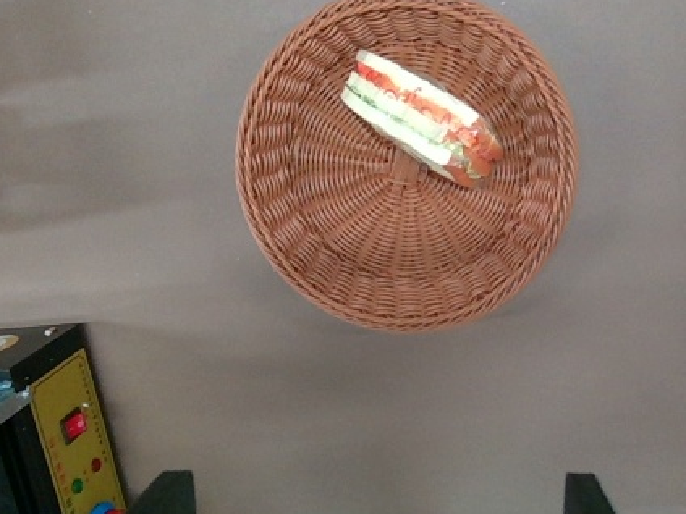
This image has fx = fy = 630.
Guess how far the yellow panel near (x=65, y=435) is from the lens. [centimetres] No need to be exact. 59cm
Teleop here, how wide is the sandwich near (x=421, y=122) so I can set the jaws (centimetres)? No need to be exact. 5cm
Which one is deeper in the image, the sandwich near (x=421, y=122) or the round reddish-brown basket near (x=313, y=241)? the round reddish-brown basket
